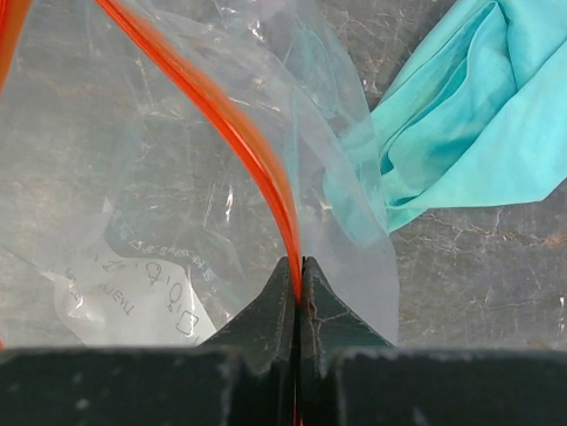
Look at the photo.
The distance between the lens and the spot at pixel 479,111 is 0.347 m.
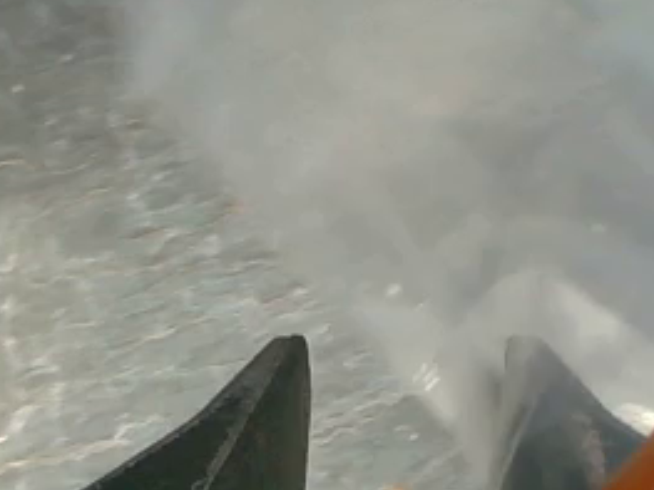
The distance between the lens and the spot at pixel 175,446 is 0.101 m.
